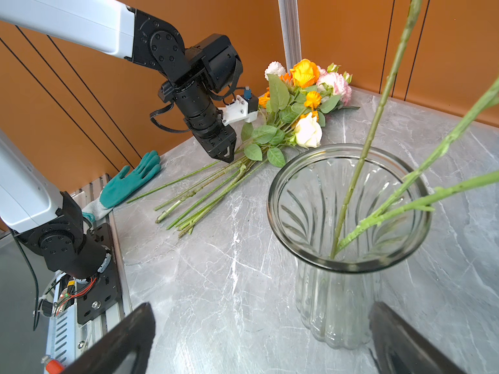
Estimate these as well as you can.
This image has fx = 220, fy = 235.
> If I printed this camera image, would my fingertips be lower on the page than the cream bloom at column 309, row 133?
yes
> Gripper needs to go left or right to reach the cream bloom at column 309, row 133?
right
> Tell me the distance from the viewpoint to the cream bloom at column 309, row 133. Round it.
47 cm
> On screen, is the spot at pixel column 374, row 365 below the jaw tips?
yes
